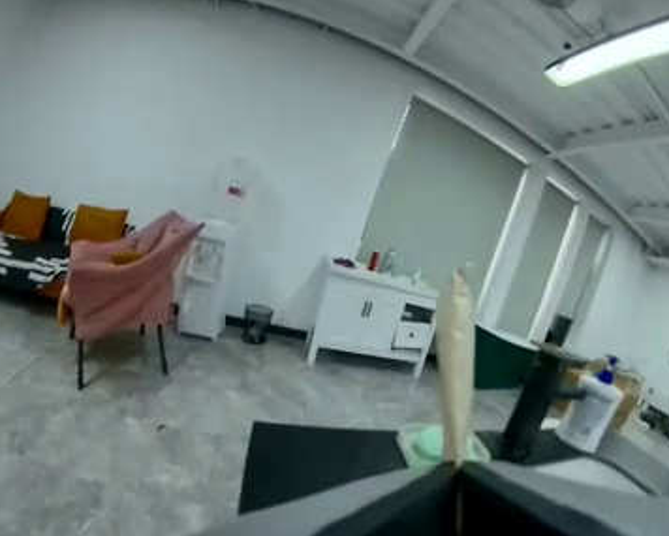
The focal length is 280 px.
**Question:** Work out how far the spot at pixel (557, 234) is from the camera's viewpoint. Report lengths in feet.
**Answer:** 9.4

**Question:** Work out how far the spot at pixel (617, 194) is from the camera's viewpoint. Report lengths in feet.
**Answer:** 8.0

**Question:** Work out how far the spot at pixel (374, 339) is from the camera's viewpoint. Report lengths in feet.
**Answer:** 7.1

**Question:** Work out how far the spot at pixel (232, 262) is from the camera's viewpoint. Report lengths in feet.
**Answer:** 7.4

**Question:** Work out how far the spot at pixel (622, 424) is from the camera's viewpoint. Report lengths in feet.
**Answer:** 5.3

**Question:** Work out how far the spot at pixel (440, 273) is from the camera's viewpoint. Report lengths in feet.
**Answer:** 9.1

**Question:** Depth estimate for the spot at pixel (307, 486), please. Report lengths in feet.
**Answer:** 0.8

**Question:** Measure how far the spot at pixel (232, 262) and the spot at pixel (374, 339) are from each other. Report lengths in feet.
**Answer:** 4.0

